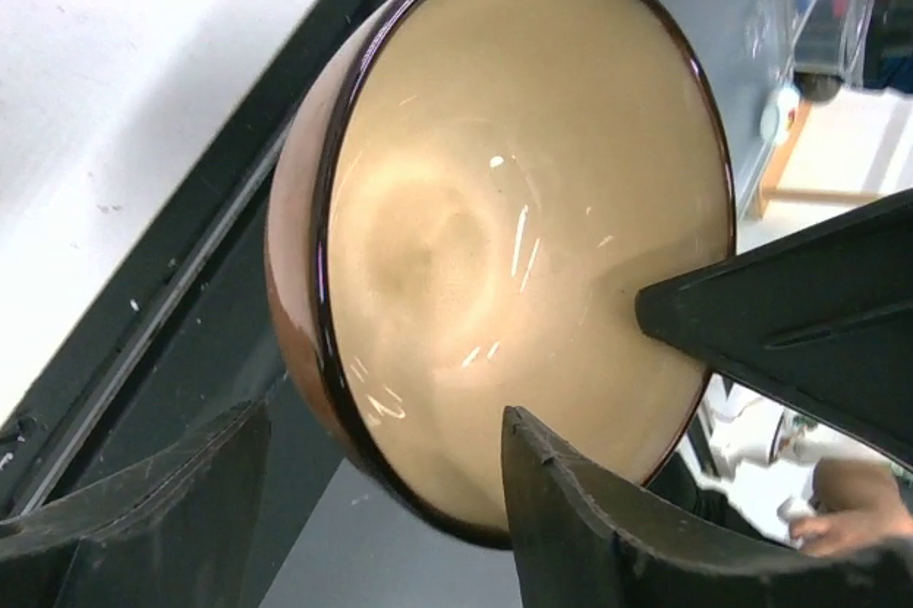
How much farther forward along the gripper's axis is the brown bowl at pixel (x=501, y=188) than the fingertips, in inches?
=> approx. 2.8 in
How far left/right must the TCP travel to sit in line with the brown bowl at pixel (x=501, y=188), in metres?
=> 0.032 m to the right
